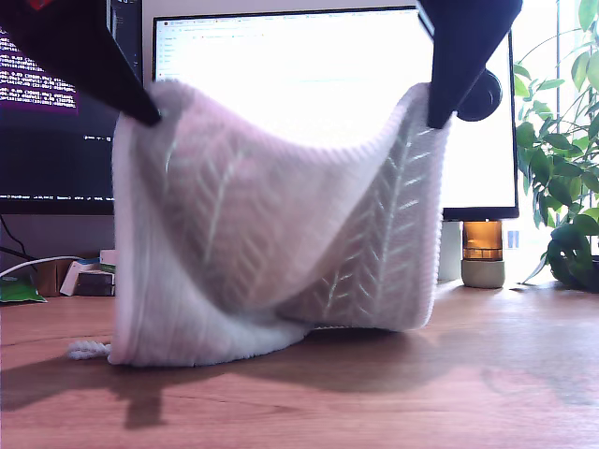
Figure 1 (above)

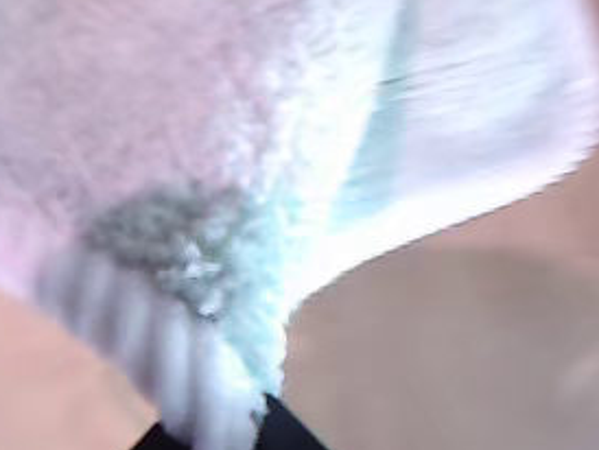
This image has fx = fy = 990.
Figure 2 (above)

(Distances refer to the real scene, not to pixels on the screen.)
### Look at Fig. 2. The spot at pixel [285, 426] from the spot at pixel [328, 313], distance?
20 centimeters

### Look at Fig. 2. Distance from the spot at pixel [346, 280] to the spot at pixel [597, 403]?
9 centimeters

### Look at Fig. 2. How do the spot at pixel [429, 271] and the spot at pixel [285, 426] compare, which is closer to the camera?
the spot at pixel [285, 426]

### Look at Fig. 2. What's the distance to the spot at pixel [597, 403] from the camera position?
33 centimeters

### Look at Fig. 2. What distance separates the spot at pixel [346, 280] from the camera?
31 centimeters

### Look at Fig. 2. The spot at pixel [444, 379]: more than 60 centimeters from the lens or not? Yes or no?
no

